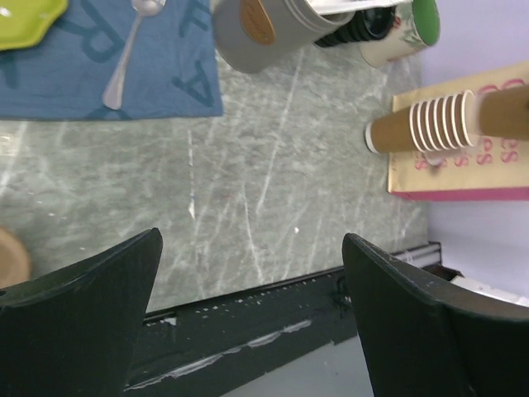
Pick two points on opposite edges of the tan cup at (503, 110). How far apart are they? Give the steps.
Real span ≈ 6.8 cm
Endpoints: (503, 90), (503, 136)
Apparent span = 136 − 90 = 46 px
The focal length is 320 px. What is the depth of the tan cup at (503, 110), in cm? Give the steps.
Depth = focal length × real span / apparent span = 320 × 6.8 / 46 = 47.3 cm
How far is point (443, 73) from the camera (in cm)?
76.3
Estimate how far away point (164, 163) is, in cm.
38.3
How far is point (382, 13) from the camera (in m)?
0.48
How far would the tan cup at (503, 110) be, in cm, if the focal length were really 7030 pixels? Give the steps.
Depth = focal length × real span / apparent span = 7030 × 6.8 / 46 = 1039.2 cm
